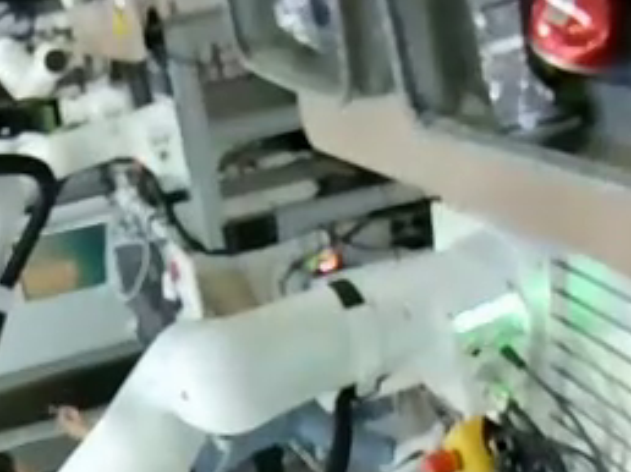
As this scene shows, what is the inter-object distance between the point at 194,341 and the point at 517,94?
439mm

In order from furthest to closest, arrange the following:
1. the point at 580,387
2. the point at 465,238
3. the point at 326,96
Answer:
the point at 465,238
the point at 580,387
the point at 326,96

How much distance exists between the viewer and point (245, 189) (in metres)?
2.696

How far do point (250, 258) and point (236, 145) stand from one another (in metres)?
0.337

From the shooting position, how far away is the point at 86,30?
2.511 metres

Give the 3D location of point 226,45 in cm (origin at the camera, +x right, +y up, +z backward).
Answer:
(-21.7, 49.3, -227.5)

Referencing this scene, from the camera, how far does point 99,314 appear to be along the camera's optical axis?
5183 millimetres

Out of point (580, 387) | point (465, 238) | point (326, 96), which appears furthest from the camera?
point (465, 238)

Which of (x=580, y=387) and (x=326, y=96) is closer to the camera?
(x=326, y=96)

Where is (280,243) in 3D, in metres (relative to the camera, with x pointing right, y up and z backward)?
(-0.104, -0.021, -2.686)

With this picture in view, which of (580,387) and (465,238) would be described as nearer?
(580,387)

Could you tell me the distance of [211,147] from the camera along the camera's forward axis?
2389 mm

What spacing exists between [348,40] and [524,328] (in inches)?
15.89

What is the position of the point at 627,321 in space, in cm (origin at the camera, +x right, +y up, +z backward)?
(28.9, -7.1, -79.1)

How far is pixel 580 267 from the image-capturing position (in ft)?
2.768

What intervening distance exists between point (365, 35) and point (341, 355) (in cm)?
34.5

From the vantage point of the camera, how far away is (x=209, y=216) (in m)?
2.491

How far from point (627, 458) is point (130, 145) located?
202.4cm

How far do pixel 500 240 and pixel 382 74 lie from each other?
1.077 ft

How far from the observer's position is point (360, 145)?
36.50 inches

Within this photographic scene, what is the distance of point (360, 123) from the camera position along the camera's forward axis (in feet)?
3.007

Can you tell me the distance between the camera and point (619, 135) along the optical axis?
51.7cm
